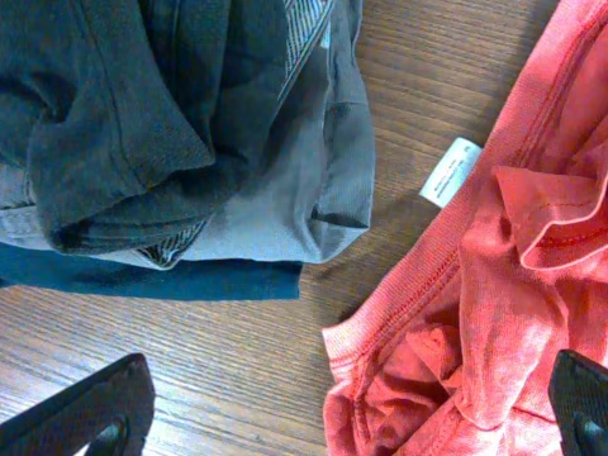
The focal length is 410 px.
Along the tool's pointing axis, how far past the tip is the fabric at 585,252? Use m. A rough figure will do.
0.06 metres

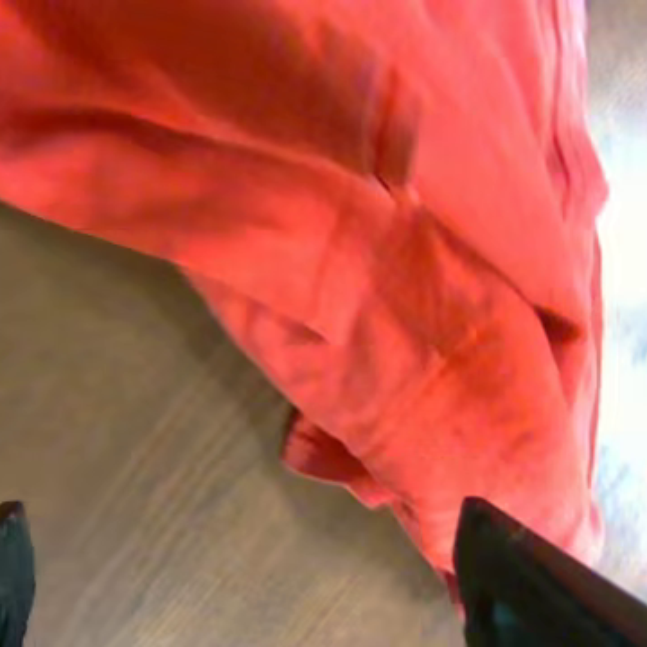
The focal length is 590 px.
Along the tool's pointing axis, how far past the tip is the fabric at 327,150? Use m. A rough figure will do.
0.10 metres

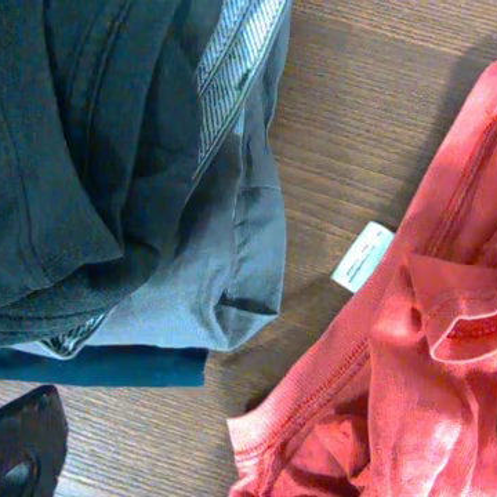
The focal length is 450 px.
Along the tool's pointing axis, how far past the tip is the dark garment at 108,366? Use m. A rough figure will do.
0.07 metres

